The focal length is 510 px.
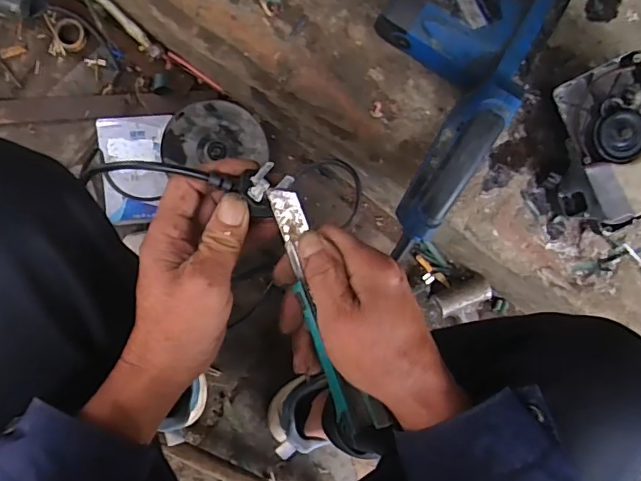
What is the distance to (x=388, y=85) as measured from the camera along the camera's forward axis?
645 mm

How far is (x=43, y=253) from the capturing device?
28.9 centimetres

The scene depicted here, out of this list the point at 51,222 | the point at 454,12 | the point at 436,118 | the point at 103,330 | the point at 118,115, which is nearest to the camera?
the point at 51,222

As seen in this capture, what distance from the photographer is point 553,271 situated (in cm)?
68.9

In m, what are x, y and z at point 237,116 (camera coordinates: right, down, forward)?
(-0.123, -0.182, 0.752)

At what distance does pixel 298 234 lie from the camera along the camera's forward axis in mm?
334

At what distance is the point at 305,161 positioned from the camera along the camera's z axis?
2.569ft

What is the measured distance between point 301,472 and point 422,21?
651 mm

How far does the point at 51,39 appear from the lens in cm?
72.1

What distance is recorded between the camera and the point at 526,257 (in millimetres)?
692

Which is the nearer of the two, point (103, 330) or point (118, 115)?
point (103, 330)

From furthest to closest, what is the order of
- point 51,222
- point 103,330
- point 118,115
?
point 118,115
point 103,330
point 51,222

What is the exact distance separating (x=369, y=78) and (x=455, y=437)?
1.564ft

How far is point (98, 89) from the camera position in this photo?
0.73 meters

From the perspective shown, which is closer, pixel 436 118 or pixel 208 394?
pixel 436 118

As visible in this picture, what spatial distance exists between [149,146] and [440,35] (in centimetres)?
42.7

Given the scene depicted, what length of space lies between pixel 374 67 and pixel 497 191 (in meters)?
0.23

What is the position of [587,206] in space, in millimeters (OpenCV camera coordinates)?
(335, -42, 648)

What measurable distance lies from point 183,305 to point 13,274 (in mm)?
94

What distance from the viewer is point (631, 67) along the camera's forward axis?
2.193 feet

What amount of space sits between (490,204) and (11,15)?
689mm

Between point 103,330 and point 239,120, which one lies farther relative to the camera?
point 239,120

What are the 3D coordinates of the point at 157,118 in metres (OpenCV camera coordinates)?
(-0.238, -0.177, 0.743)
